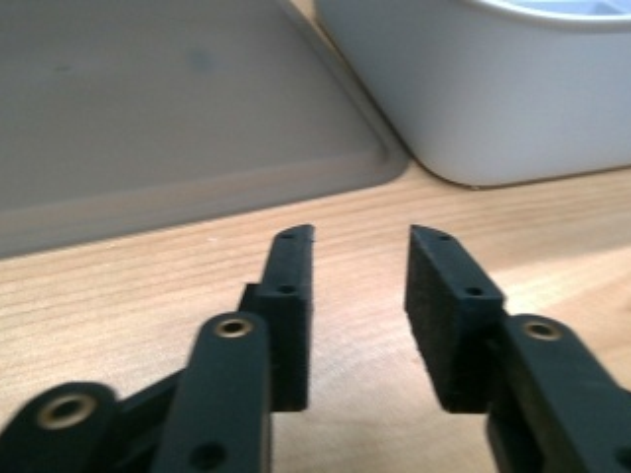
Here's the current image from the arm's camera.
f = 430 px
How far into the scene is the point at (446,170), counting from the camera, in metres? 0.190 metres or so.
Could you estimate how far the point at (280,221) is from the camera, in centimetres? It's about 17.4 centimetres away.
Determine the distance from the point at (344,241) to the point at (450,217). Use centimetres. That's roughly 5.0 centimetres.
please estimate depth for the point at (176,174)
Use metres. 0.186 metres from the camera.
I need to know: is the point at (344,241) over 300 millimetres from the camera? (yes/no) No
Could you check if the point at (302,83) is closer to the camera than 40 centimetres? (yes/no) Yes
